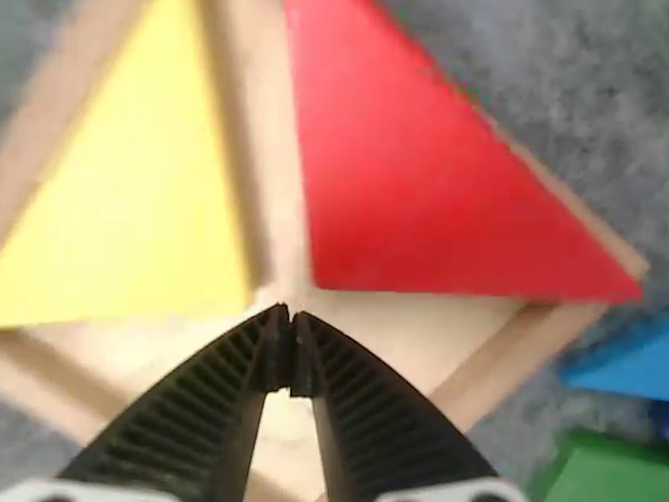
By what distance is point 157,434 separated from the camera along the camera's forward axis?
8.6 centimetres

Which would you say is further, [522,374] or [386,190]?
[522,374]

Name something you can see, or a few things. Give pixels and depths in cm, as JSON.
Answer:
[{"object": "red triangle", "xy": [403, 178], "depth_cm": 10.3}]

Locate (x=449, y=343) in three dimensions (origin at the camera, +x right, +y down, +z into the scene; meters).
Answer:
(0.027, 0.022, 0.131)

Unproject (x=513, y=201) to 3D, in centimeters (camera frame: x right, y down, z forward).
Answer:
(3.4, -0.9, 10.4)

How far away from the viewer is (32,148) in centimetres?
10.7

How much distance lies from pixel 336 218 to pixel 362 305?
1.15 inches

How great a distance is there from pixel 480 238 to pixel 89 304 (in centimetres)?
8.5

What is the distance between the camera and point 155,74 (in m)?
0.102

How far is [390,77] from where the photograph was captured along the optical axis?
96 millimetres

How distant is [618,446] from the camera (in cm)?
14.6

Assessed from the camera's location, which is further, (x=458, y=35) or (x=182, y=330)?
(x=182, y=330)

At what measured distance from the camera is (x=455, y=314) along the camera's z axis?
5.02 inches

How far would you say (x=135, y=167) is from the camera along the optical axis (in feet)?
0.357

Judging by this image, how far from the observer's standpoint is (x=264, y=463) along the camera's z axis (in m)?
0.144

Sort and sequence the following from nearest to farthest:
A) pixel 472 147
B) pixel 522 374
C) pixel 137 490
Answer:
pixel 137 490, pixel 472 147, pixel 522 374

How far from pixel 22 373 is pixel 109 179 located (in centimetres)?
5.4

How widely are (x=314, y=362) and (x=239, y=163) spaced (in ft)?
0.145
